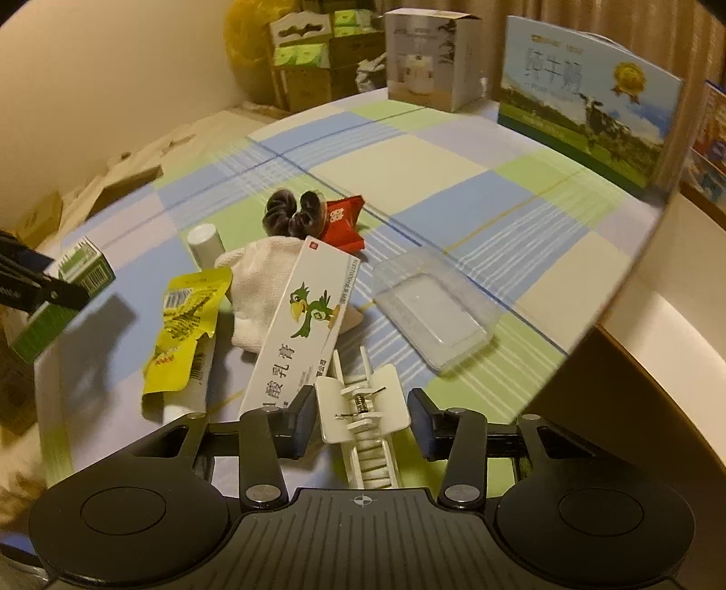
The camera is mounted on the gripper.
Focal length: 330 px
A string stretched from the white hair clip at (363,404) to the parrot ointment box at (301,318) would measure 66 mm.
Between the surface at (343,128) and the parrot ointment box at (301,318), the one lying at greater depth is the surface at (343,128).
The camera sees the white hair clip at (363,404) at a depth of 146 mm.
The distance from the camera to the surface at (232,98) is 1423 mm.
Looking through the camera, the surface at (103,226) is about 358 mm away.
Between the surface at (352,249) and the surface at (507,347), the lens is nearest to the surface at (507,347).
